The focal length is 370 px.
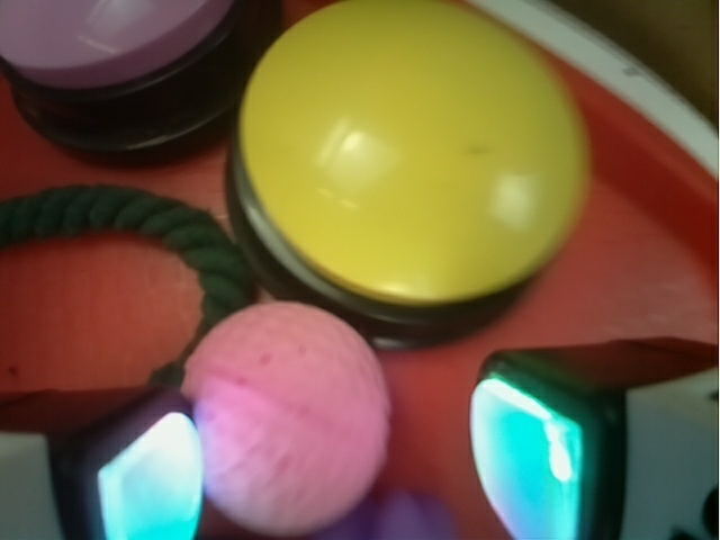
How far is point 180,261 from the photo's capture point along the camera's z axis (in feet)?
0.380

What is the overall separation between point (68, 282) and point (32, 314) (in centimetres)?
1.6

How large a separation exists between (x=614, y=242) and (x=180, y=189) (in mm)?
146

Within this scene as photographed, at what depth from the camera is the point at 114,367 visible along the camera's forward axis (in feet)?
0.364

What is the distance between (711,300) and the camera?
0.116 m

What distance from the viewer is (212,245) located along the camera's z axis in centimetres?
11.0

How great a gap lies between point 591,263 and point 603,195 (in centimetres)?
2.5

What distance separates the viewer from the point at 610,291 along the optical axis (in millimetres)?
117

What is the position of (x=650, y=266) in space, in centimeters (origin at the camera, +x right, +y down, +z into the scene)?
(10.5, -0.3, 11.9)

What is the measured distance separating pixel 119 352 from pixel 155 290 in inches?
0.86

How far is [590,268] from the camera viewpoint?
118 millimetres

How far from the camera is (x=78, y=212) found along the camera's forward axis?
0.372 ft

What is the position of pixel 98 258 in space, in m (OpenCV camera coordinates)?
(-0.079, -0.006, 0.117)

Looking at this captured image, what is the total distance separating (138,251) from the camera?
117 millimetres

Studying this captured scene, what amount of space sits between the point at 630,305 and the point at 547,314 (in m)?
0.030

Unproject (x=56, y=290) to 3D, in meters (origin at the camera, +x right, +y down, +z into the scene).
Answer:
(-0.093, 0.005, 0.115)

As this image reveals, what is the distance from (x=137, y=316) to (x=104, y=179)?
4.9cm

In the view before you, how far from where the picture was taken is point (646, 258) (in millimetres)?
119
